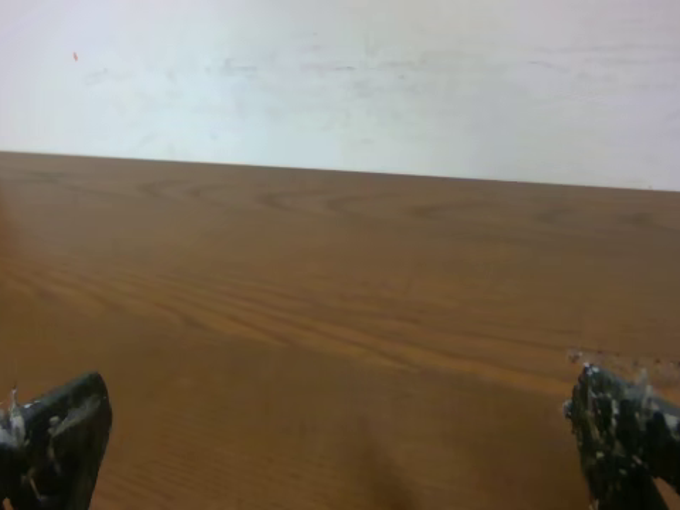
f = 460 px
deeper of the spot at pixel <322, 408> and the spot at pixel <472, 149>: the spot at pixel <472, 149>
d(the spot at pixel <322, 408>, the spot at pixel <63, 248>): 0.384 m
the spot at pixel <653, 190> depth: 0.526 m
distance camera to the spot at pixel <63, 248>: 0.512 m
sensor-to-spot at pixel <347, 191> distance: 0.580 m
